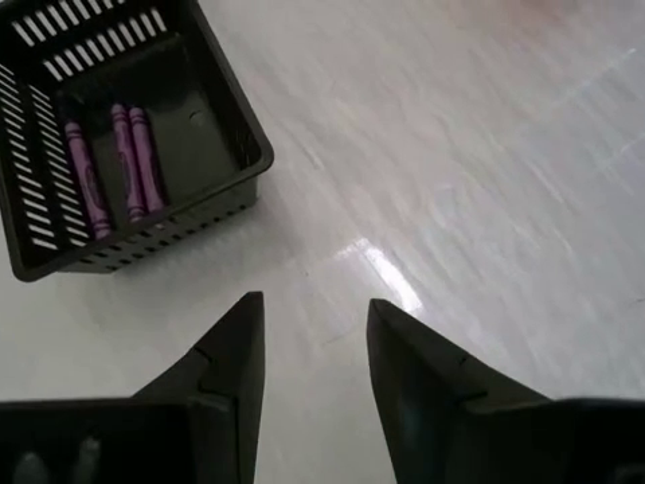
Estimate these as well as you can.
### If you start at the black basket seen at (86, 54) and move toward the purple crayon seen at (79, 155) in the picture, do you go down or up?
down

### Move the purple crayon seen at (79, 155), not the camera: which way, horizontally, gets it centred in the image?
right

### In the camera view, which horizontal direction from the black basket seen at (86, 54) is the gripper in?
right

